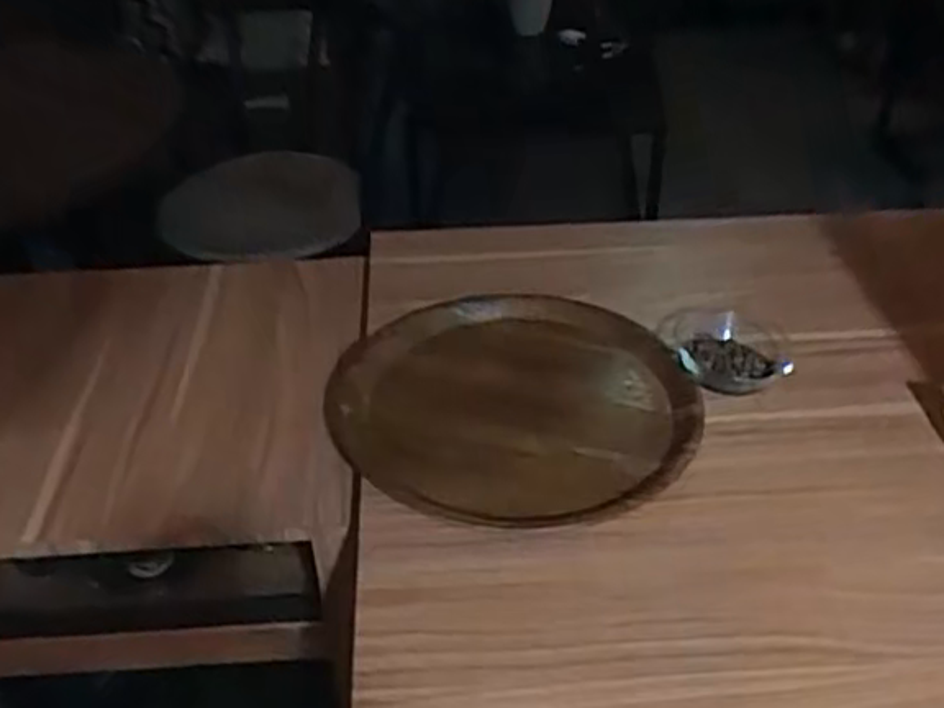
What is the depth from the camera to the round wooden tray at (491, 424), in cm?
83.9
